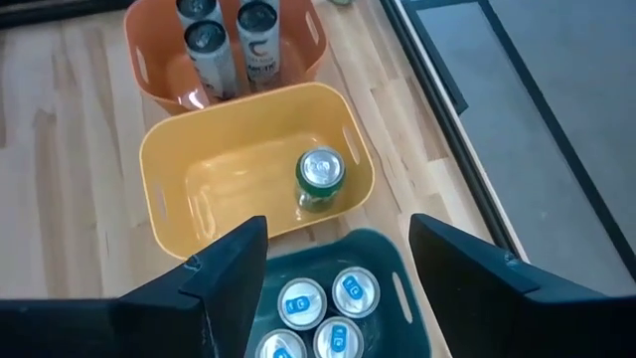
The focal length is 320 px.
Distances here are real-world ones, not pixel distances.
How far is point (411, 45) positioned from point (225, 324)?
2.126ft

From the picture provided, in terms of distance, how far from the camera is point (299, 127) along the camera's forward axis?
0.525 meters

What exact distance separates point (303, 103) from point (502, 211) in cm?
36.1

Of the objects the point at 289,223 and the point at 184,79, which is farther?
the point at 184,79

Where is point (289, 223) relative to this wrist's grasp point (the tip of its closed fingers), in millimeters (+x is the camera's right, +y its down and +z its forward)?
(-49, 53, 386)

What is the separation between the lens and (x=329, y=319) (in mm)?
335

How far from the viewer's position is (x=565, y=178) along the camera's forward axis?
150.1cm

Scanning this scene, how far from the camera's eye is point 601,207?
4.805 feet

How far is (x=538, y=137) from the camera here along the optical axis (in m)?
1.561

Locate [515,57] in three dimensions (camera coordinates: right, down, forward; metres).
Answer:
(1.072, -0.638, 1.714)

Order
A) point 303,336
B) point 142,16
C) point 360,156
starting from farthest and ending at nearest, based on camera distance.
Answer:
point 142,16 > point 360,156 > point 303,336

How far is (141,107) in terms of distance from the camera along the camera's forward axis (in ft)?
1.787

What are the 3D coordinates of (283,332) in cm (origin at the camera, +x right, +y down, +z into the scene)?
(-3.2, 15.9, 32.9)

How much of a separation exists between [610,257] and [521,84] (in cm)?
89.9

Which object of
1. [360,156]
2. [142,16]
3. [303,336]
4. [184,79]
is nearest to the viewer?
[303,336]

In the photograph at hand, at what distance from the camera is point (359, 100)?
1.906ft

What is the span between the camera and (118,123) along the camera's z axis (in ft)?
1.747

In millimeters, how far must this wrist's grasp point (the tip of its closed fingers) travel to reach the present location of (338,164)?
299

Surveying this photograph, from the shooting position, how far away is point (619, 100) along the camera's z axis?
5.484ft

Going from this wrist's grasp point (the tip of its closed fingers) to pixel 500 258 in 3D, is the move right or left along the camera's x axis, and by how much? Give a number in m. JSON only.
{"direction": "right", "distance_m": 0.032}

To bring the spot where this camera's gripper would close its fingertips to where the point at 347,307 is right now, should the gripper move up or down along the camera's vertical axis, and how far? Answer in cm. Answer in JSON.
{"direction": "down", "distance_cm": 12.0}

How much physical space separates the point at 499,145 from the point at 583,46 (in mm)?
881

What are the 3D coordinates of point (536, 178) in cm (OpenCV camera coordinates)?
(102.5, 0.9, 148.6)

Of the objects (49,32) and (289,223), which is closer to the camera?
(289,223)

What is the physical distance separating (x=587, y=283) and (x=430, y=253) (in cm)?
172.2

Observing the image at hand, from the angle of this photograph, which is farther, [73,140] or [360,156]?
[73,140]

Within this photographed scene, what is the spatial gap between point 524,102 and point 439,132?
1.377m
